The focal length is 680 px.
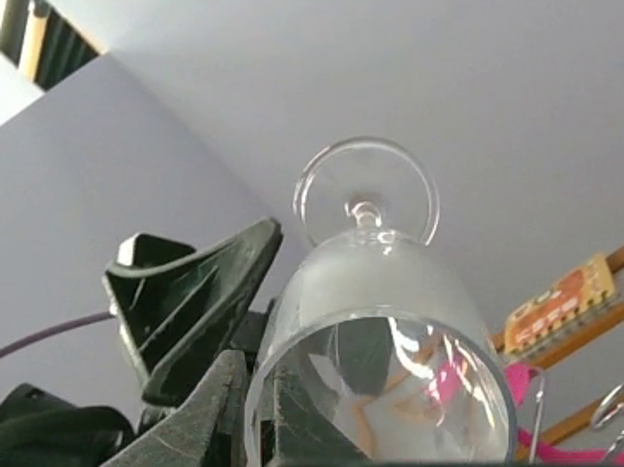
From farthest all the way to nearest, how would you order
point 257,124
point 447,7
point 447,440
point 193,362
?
point 257,124 > point 447,7 > point 193,362 > point 447,440

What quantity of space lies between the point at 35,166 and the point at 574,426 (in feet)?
2.454

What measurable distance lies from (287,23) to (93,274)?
0.408 m

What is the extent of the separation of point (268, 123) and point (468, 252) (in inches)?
12.70

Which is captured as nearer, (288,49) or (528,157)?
(528,157)

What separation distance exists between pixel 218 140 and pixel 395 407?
896 mm

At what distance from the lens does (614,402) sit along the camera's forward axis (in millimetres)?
655

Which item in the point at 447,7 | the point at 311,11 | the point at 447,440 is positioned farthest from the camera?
the point at 311,11

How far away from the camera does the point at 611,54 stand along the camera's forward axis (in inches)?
25.17

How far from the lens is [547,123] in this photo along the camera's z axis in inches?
28.20

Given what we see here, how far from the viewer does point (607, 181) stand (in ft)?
2.353

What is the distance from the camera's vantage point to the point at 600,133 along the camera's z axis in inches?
27.21

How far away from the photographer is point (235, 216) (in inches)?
40.48

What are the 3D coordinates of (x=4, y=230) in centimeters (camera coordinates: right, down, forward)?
(-40.2, -0.5, 87.1)

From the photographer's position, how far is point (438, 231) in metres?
0.895

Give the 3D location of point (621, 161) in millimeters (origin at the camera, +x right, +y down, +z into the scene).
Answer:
(310, -72, 696)

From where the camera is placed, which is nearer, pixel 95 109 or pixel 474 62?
pixel 474 62

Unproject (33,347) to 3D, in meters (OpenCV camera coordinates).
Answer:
(-0.348, 0.142, 0.825)

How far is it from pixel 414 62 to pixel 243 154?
0.339 m

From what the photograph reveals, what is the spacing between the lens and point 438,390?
0.163m

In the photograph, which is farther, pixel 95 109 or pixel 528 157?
pixel 95 109

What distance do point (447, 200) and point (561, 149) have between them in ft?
0.544

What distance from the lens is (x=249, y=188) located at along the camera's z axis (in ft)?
3.471
